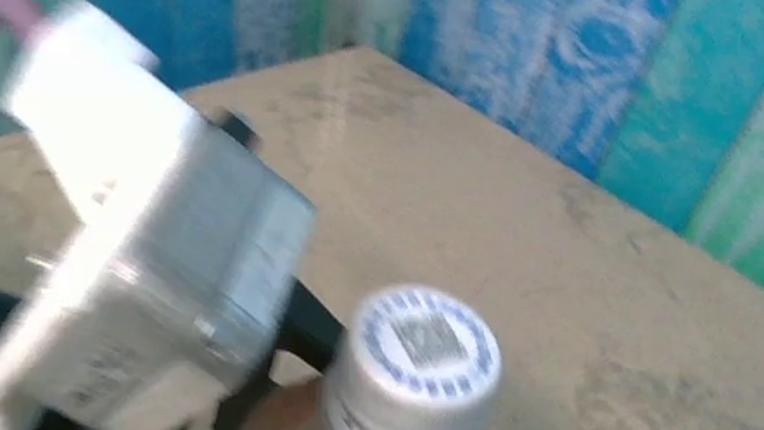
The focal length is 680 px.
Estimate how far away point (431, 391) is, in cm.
11.7
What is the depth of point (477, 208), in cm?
58.1
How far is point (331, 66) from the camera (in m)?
0.749
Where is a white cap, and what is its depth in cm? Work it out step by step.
Position in the image: (415, 373)
Endpoints: (339, 345), (486, 418)
Size in pixels = √((486 − 339)² + (418 − 345)²) = 164 px
Real size ≈ 3.0 cm
Distance from the camera = focal length × real size ÷ size in pixels = 680 × 3.0 ÷ 164 = 12.4 cm
